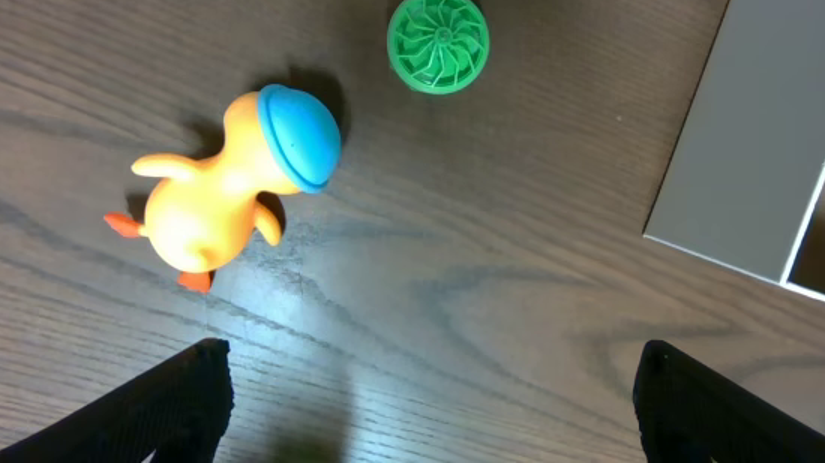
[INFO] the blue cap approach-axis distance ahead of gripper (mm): 137
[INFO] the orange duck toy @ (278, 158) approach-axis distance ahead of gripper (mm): 127
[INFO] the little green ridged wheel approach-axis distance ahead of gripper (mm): 177
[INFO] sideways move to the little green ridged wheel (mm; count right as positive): 7
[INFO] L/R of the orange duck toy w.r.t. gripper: left
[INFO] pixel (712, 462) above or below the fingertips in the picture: below
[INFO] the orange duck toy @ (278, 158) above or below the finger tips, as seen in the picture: above
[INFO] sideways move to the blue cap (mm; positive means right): -56
